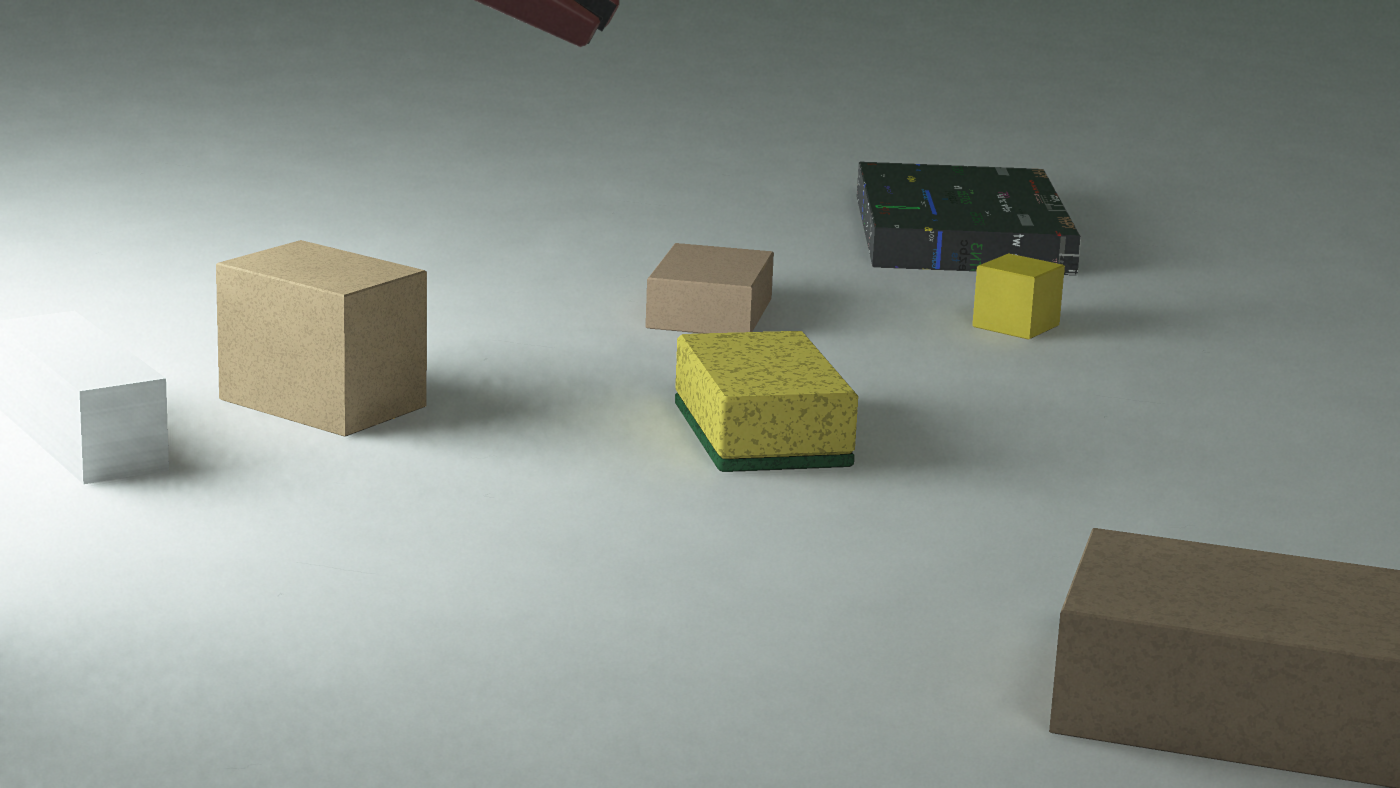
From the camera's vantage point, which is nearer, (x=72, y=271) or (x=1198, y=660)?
(x=1198, y=660)

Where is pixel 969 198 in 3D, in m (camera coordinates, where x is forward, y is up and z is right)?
(1.507, 0.120, 0.166)

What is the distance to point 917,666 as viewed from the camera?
35.94 inches

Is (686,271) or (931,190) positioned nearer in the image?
(686,271)

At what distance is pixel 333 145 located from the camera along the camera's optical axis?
5.515 ft

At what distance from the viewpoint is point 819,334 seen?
1307mm

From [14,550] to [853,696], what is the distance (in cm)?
34.8

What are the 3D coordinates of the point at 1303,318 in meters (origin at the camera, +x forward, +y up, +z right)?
(1.373, 0.042, 0.338)

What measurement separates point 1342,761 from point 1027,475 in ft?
0.982

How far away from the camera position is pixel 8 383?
1.125m

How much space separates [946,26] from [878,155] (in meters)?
0.544

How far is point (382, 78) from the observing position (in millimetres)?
1904

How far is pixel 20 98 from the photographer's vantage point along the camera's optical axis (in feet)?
5.851

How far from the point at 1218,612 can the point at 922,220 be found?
2.054 feet

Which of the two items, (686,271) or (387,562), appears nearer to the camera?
(387,562)

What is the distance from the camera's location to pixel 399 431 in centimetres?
113.6

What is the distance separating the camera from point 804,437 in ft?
3.621
